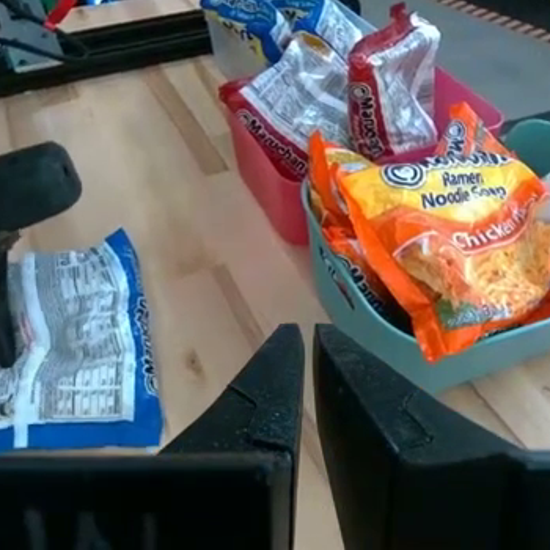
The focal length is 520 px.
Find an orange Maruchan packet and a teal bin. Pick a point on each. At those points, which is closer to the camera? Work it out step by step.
Orange Maruchan packet: at (462, 225), depth ≈ 27.5 cm
Teal bin: at (549, 146), depth ≈ 35.1 cm
Comparison: 27.5 < 35.1
Closer: orange Maruchan packet
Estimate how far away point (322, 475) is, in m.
0.274
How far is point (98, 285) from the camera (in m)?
0.335
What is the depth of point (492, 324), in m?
0.237
